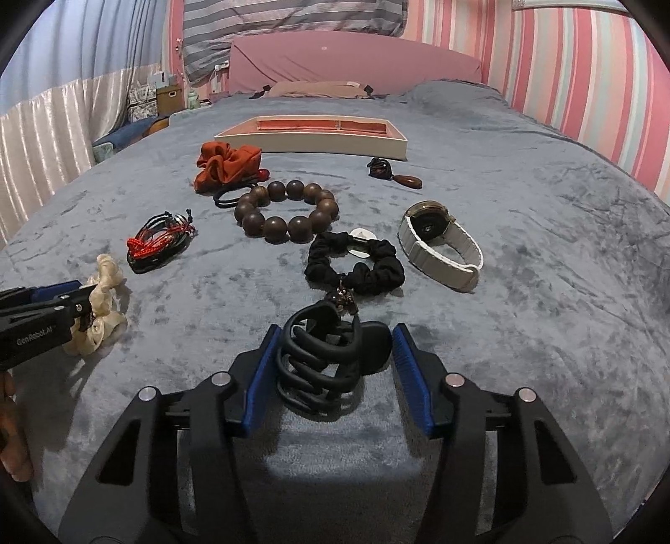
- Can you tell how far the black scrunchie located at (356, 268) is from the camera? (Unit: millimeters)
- 160 mm.
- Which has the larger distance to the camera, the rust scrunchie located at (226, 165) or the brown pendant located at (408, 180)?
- The brown pendant.
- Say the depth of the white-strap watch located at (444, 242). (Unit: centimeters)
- 22.1 cm.
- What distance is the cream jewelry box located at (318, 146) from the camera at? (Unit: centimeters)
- 38.7 cm.
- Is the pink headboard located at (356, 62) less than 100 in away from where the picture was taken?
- Yes.
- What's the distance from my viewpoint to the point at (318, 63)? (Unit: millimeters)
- 1463 mm.
